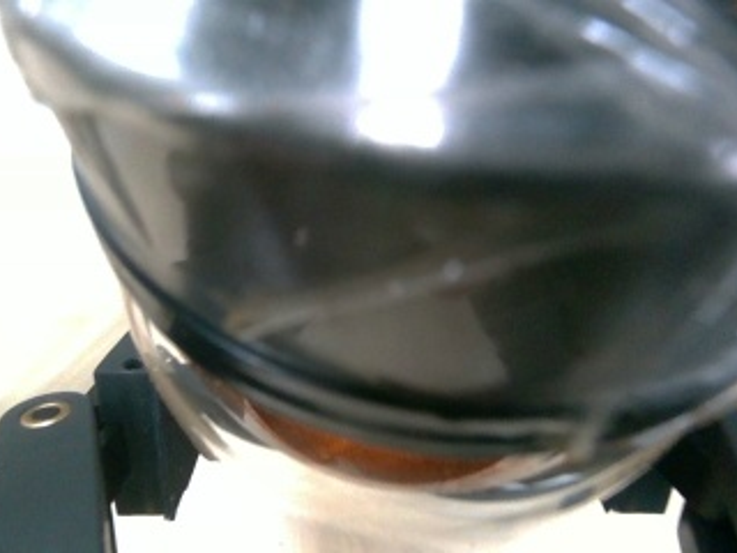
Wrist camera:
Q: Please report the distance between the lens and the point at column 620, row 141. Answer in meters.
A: Its depth is about 0.196 m.
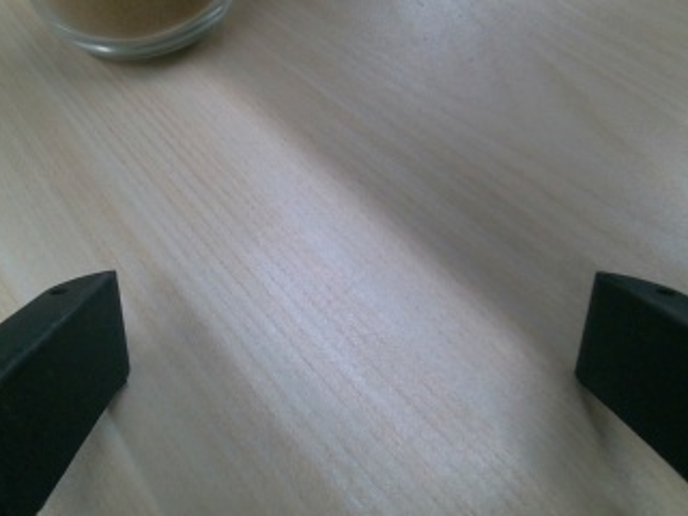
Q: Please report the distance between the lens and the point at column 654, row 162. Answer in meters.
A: Its depth is about 0.162 m.
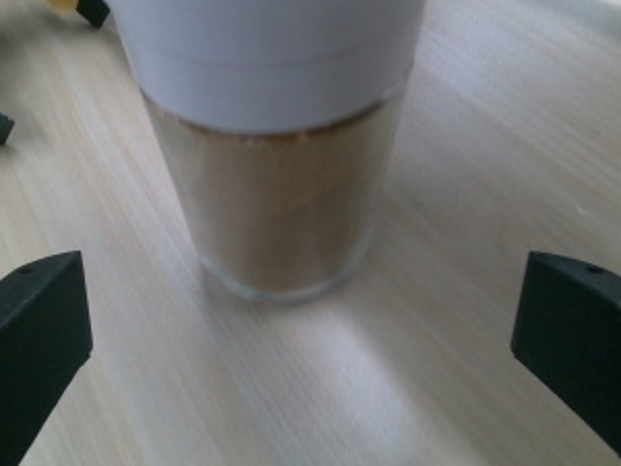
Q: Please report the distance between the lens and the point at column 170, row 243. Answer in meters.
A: Its depth is about 0.217 m.
